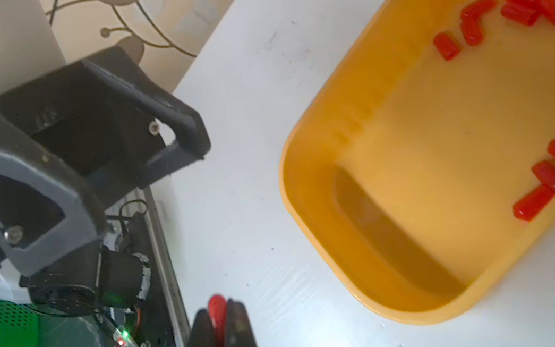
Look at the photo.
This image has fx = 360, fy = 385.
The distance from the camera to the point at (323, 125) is 31.9cm.
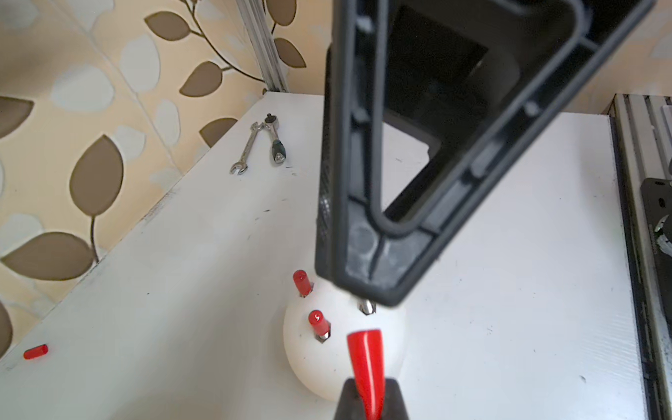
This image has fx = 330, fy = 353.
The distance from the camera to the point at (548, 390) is 29.2cm.
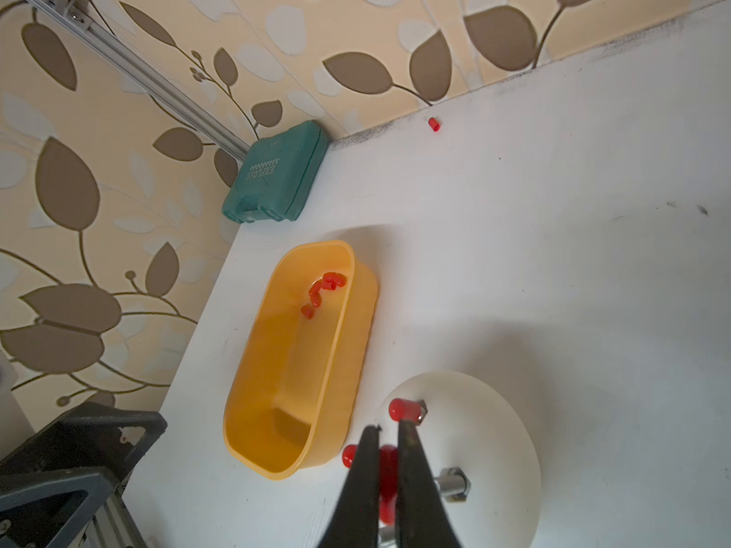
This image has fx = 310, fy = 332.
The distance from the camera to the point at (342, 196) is 53.5cm.
